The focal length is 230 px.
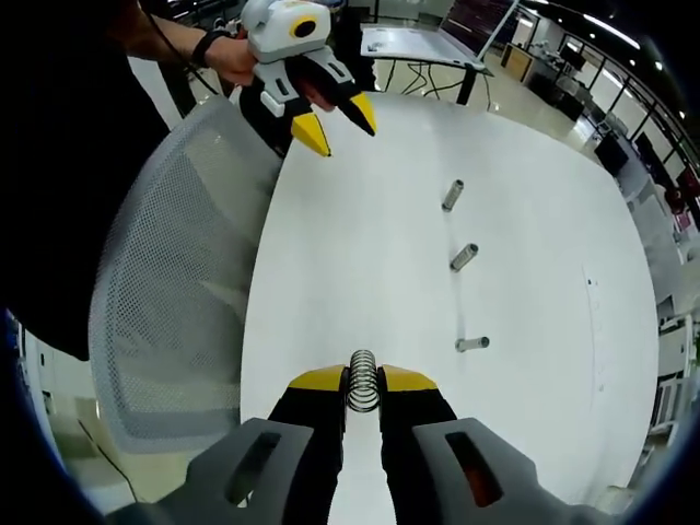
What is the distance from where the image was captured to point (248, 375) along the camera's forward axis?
231mm

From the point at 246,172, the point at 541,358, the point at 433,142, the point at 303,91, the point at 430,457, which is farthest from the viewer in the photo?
the point at 433,142

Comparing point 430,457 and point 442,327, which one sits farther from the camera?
point 442,327

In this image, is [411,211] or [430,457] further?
[411,211]

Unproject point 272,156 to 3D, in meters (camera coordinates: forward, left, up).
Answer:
(0.340, 0.145, 0.186)

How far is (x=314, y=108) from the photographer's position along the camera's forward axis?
1.386 ft

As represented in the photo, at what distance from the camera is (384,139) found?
378mm

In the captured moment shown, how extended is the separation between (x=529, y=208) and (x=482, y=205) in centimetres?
11.6

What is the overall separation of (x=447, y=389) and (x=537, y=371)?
0.149 meters

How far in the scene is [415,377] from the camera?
93 mm

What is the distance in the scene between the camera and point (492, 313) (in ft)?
0.865

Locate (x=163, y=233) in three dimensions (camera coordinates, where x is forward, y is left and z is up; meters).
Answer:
(0.207, 0.241, 0.042)

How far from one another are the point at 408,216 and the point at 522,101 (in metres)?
3.750

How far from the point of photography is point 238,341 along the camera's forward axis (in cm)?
30.7

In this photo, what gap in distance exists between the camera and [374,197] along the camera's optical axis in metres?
0.324

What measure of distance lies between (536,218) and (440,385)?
1.107 ft

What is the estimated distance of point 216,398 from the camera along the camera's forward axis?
0.701 feet
